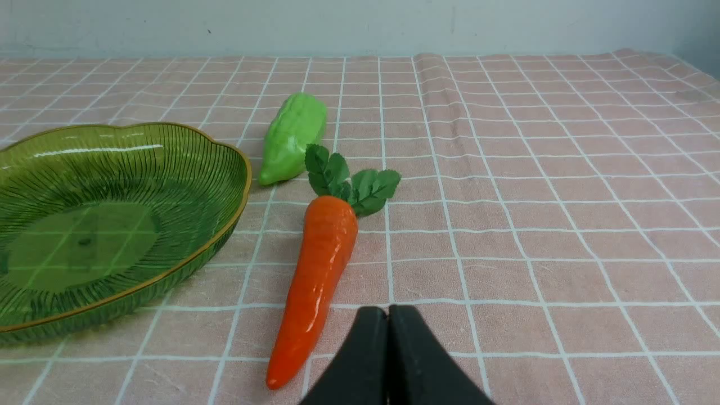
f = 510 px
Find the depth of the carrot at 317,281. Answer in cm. 30.8cm
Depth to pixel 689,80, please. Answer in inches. 25.8in
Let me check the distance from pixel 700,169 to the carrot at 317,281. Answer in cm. 38.1cm
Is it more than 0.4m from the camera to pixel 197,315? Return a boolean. False
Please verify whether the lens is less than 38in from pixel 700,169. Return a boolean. True
